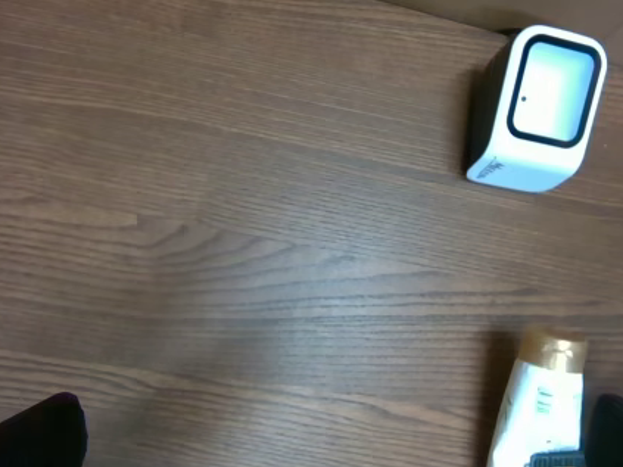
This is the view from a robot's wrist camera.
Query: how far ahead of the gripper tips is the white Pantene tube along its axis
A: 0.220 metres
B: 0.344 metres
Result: A
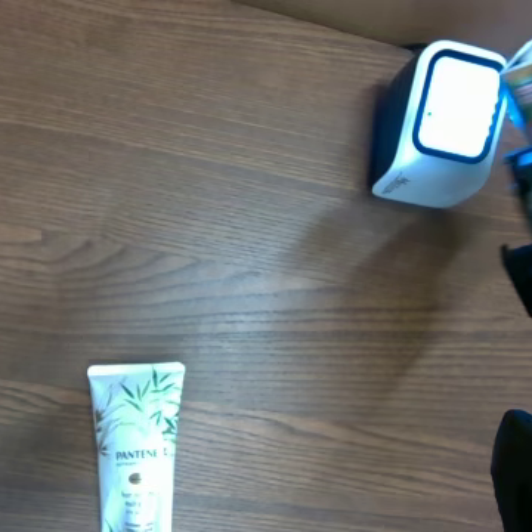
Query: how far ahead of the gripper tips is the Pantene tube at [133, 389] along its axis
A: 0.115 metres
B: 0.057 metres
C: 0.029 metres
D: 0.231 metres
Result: D
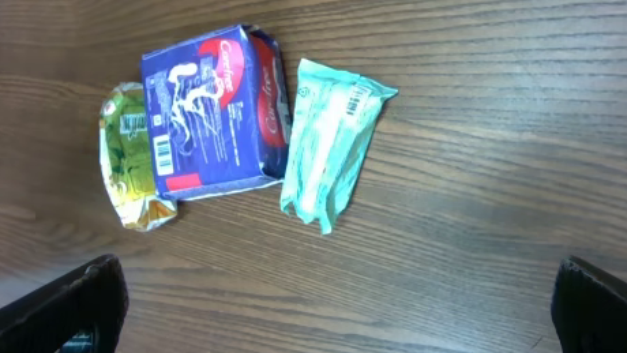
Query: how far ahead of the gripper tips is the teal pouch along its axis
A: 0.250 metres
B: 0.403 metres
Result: A
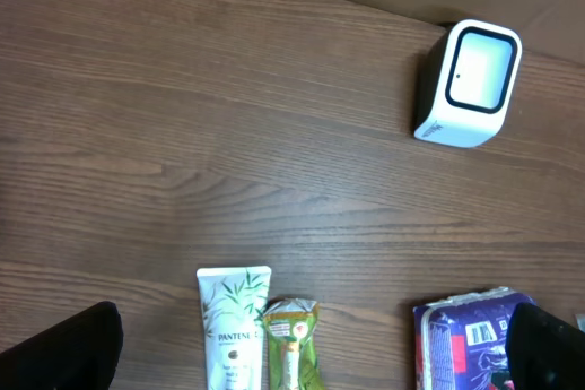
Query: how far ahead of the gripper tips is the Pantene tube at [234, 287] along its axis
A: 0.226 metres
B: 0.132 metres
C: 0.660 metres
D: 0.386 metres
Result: A
